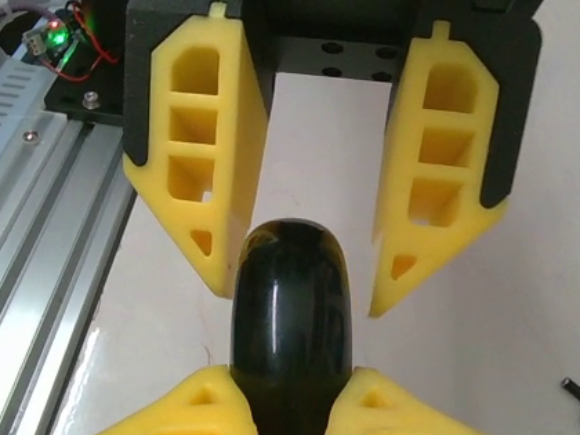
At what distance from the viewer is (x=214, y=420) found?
0.073 meters

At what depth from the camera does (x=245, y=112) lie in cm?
12.3

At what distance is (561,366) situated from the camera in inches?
12.14

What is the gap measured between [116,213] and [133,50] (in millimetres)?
237

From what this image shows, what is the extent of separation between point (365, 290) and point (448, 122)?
0.219 metres

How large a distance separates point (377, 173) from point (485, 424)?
18.2 centimetres

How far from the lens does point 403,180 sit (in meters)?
0.117

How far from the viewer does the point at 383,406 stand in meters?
0.079

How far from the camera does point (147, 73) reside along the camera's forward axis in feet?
0.378

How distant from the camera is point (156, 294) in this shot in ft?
0.996

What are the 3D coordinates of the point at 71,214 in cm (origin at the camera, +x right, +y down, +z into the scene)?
(-13.5, -0.2, 33.4)

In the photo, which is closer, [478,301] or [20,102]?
[478,301]

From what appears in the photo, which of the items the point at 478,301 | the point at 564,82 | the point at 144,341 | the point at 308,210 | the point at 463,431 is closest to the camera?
the point at 463,431

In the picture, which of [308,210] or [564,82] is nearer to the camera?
[308,210]

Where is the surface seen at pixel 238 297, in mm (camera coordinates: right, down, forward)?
(-9, 13, 92)

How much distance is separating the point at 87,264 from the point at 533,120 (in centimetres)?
37.2

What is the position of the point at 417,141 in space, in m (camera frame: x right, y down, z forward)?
(0.027, -0.016, 0.116)

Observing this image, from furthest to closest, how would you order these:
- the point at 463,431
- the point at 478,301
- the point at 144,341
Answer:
the point at 478,301, the point at 144,341, the point at 463,431

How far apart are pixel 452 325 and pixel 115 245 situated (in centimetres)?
20.5

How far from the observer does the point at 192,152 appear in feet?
0.385

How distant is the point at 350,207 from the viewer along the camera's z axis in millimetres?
366

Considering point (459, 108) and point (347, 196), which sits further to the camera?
point (347, 196)

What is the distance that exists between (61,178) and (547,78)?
434mm
